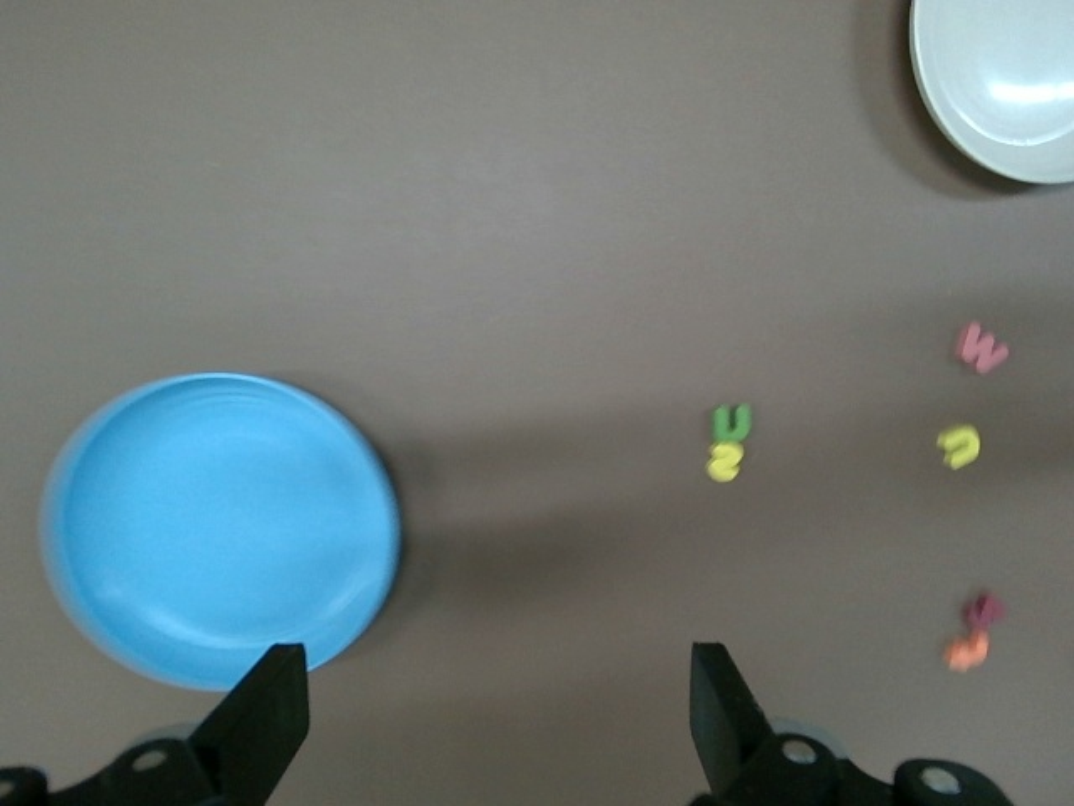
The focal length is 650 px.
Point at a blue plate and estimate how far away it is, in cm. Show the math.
Location: (222, 512)
Edges: (220, 375), (220, 689)
Size in pixels = 689 − 375 = 314 px
Actual size ≈ 19.9 cm
Distance from the camera = focal length × actual size / size in pixels = 650 × 19.9 / 314 = 41.2 cm
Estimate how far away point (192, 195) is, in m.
0.382
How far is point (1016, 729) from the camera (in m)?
0.498
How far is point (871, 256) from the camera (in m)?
0.431
